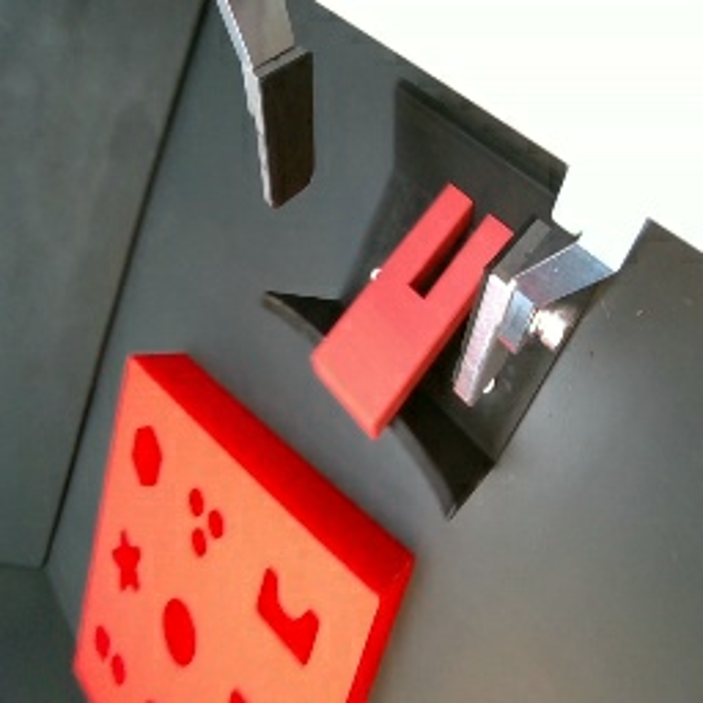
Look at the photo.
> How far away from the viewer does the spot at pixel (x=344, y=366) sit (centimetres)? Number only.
19.5
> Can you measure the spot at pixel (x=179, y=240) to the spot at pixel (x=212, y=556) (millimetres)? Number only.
198
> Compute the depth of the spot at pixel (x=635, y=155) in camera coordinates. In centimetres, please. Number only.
6.3
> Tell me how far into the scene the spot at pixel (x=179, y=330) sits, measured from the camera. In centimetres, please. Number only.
36.6
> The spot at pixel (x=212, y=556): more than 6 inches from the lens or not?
yes
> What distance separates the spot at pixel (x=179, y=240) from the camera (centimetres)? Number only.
36.3
